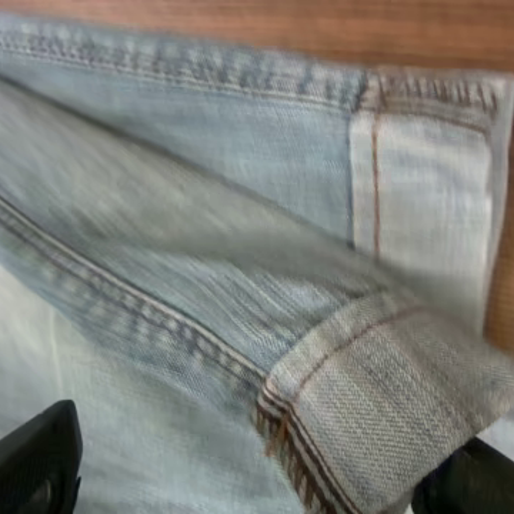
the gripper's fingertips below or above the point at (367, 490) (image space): above
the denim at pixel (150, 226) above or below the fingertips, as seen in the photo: above
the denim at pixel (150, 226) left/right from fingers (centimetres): 3 left
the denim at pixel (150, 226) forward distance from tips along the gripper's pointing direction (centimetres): 7
